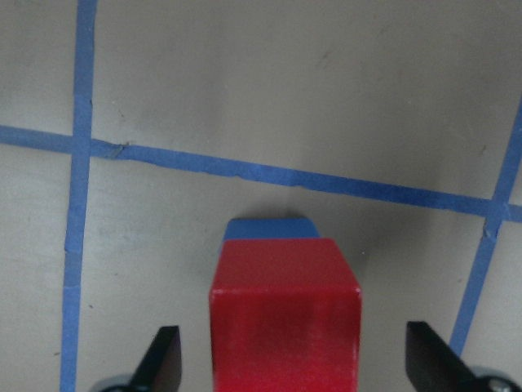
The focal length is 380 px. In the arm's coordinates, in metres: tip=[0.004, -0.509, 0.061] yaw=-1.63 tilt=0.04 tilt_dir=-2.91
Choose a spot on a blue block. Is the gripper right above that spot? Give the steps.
Blue block: at (289, 228)
Where the gripper would land: (290, 332)
Gap right in the image ~ 0.003 m
Gap up in the image ~ 0.034 m
Image right, in the arm's axes = (cos(yaw), sin(yaw)) = (cos(-1.63), sin(-1.63)) = (-0.059, -0.998)
Image up, in the arm's axes = (-sin(yaw), cos(yaw)) = (0.998, -0.059)
Move = gap right * image right + gap up * image up = 0.003 * (-0.059, -0.998) + 0.034 * (0.998, -0.059) = (0.034, -0.005) m
Goal = tip + move = (0.004, -0.509) + (0.034, -0.005) = (0.038, -0.514) m
Length of the move = sqrt(0.034**2 + (-0.005)**2) = 0.034 m
Lined up (within 0.02 m)? 0.034 >= 0.02, so no
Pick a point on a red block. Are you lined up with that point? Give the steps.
Red block: at (285, 296)
Where the gripper would land: (290, 332)
Gap right in the image ~ -0.004 m
Gap up in the image ~ 0.031 m
Image right, in the arm's axes = (cos(yaw), sin(yaw)) = (cos(-1.63), sin(-1.63)) = (-0.059, -0.998)
Image up, in the arm's axes = (-sin(yaw), cos(yaw)) = (0.998, -0.059)
Move = gap right * image right + gap up * image up = -0.004 * (-0.059, -0.998) + 0.031 * (0.998, -0.059) = (0.031, 0.002) m
Goal = tip + move = (0.004, -0.509) + (0.031, 0.002) = (0.035, -0.507) m
Length of the move = sqrt(0.031**2 + 0.002**2) = 0.031 m
Lined up (within 0.02 m)? 0.031 >= 0.02, so no
